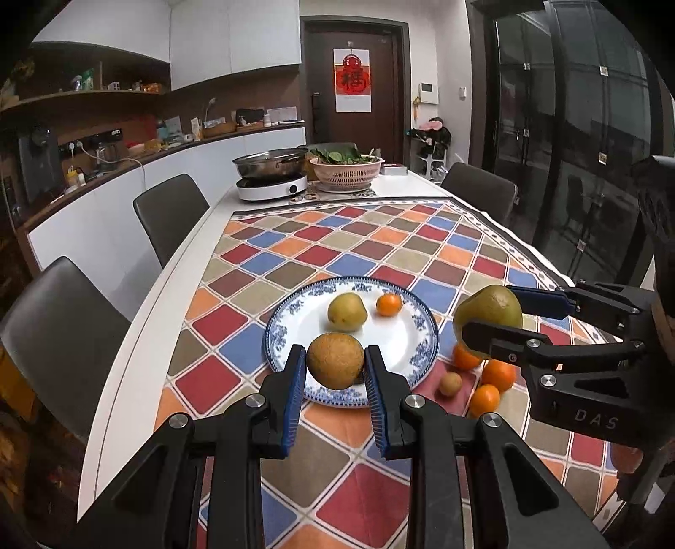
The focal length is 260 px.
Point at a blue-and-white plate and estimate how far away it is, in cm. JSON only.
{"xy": [406, 338], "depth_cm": 31.7}
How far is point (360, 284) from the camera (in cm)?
40.2
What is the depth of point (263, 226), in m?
0.638
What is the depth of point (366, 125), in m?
2.118
